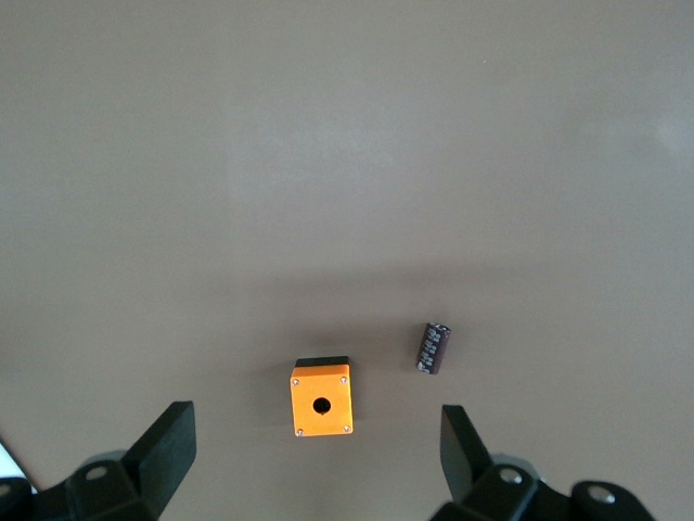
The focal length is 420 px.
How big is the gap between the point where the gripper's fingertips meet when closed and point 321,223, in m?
0.39

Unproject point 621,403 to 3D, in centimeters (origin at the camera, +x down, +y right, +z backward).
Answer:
(19.6, 37.9, -57.9)

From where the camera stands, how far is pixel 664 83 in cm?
51.8

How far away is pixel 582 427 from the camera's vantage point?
584 millimetres

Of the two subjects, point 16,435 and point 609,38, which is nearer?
point 609,38

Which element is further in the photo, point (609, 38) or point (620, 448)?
point (620, 448)

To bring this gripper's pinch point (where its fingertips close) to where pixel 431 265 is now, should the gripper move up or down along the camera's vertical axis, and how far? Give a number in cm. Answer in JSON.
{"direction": "up", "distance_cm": 5.6}

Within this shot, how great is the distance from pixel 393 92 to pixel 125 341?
479 millimetres

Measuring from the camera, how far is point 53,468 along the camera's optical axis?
589 mm

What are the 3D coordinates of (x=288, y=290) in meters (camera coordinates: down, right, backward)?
(0.037, -0.080, -0.554)

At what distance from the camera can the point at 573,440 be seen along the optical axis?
0.59 m

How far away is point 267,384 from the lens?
22.55 inches

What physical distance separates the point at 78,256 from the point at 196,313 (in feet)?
0.56

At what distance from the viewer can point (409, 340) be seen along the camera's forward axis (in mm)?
564

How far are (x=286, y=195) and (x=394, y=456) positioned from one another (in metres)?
0.39

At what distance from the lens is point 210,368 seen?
569 mm

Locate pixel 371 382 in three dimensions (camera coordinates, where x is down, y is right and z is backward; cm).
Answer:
(16.4, 2.9, -57.3)

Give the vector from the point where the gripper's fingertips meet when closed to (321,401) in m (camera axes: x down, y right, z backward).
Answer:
(0.111, -0.024, -0.353)

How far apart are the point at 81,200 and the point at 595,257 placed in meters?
0.67

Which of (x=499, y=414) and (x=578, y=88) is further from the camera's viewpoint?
(x=499, y=414)

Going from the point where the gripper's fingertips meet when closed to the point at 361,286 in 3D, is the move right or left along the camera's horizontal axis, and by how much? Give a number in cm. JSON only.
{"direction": "right", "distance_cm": 2.6}

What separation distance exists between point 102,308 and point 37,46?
1.092ft

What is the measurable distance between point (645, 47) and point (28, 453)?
0.98 meters

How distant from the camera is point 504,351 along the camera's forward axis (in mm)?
567

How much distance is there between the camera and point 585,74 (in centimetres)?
51.5
